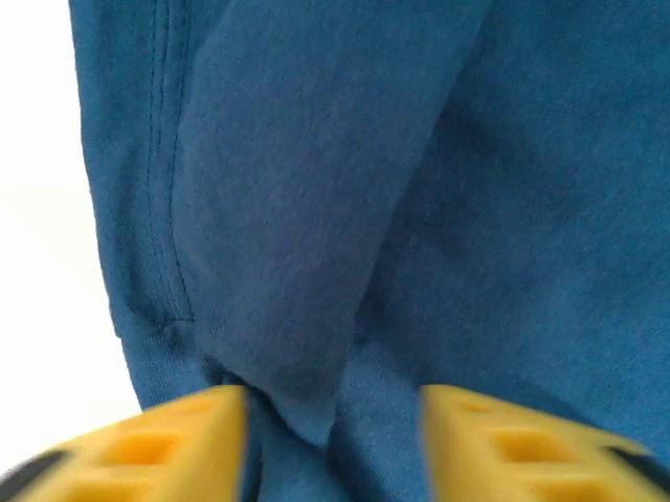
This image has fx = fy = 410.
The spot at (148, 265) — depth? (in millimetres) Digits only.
102
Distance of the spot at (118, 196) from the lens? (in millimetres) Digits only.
98
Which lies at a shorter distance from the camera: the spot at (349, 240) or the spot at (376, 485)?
spot at (349, 240)
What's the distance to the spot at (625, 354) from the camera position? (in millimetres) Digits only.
97
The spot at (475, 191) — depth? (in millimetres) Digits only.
89
